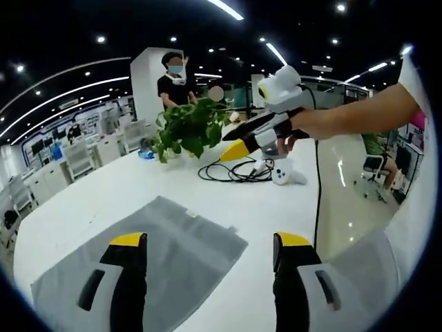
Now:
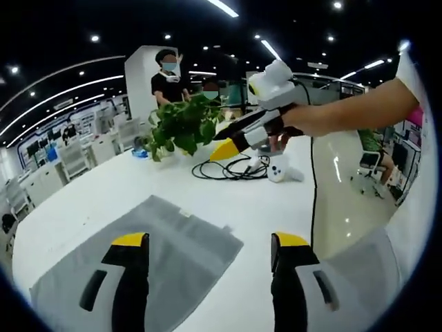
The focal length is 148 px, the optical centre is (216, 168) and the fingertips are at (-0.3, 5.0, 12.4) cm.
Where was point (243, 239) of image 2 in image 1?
[247, 239]
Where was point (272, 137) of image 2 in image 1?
[279, 139]
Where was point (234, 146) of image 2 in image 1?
[245, 147]
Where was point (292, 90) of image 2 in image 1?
[300, 95]
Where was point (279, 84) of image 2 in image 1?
[288, 89]
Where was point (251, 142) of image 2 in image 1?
[261, 143]
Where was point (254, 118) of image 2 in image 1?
[263, 121]
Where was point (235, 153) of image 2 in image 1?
[245, 154]
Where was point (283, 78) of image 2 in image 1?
[291, 83]
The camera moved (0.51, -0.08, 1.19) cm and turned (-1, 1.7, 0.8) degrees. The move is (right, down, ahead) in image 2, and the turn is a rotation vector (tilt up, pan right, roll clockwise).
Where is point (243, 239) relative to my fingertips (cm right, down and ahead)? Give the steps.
In image 1: (247, 239)
Lens distortion: small
Corrected for the turn = (247, 239) rotated by (1, -1.7, -0.8) degrees = (243, 235)
Parallax in y = 235 - 239 = -4 px, too small to triangulate
Estimated depth: about 29.7 cm
Right of the camera: about 6.1 cm
Down from the camera: about 15.7 cm
From the fingertips = (right, down, depth) - fingertips = (6.1, 15.7, 29.7) - (-0.3, 5.0, 12.4) = (6.4, 10.7, 17.3) cm
Between the fingers? no
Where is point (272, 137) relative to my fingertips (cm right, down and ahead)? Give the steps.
In image 1: (279, 139)
Lens distortion: small
Corrected for the turn = (279, 139) rotated by (1, -1.7, -0.8) degrees = (274, 136)
Parallax in x = 274 - 272 = 2 px, too small to triangulate
Estimated depth: about 25.8 cm
Right of the camera: about 10.6 cm
Down from the camera: about -5.9 cm
From the fingertips = (right, down, depth) - fingertips = (10.6, -5.9, 25.8) - (-0.3, 5.0, 12.4) = (10.9, -10.9, 13.4) cm
Between the fingers? no
